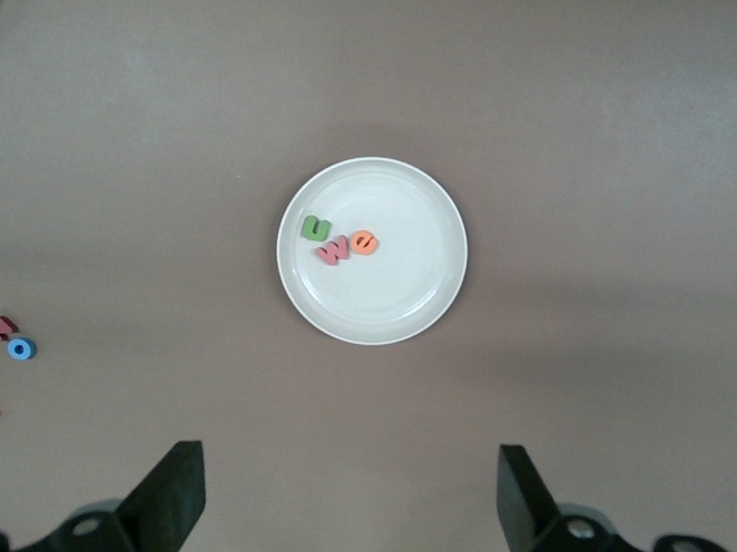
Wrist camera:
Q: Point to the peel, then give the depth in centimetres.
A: No peel in this image.
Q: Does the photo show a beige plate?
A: Yes.
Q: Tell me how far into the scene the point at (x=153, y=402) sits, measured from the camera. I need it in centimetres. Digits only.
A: 59.2
